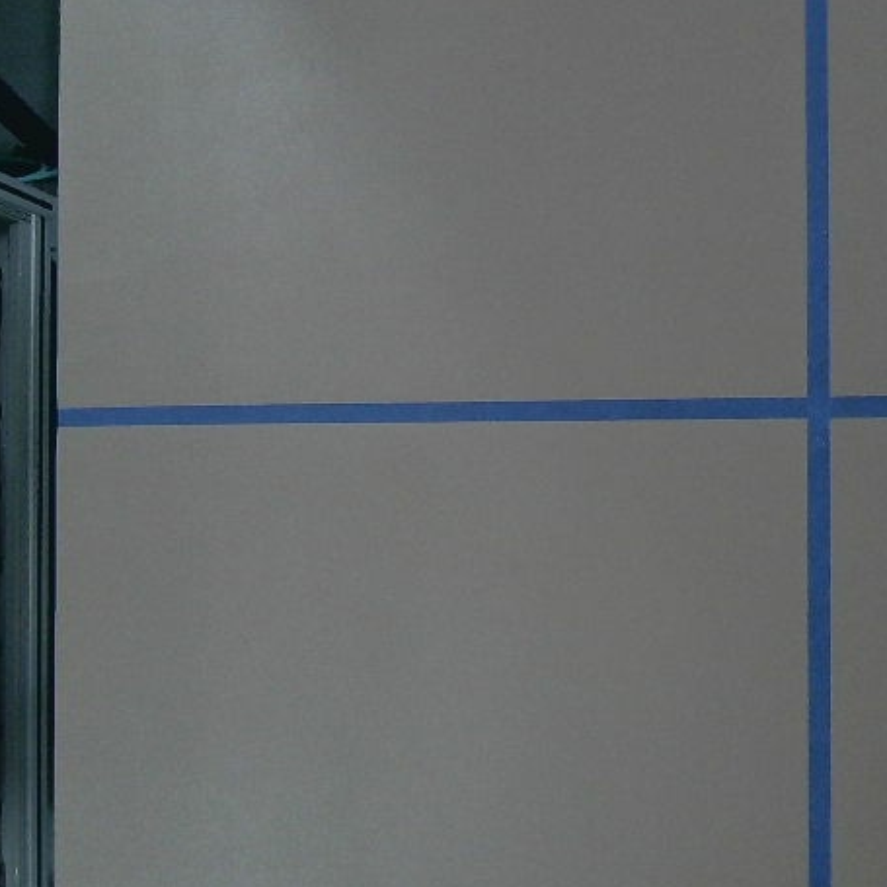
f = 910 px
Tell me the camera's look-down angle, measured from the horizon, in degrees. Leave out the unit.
75

